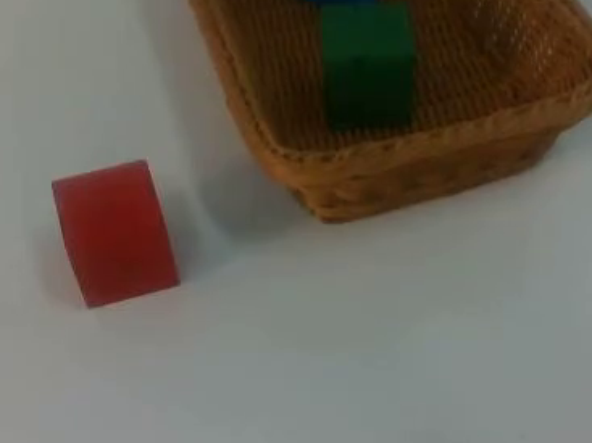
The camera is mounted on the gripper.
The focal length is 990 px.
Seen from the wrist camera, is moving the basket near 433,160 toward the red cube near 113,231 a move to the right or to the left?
left
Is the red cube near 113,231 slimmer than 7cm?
Yes
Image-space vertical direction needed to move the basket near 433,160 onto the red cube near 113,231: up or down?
down
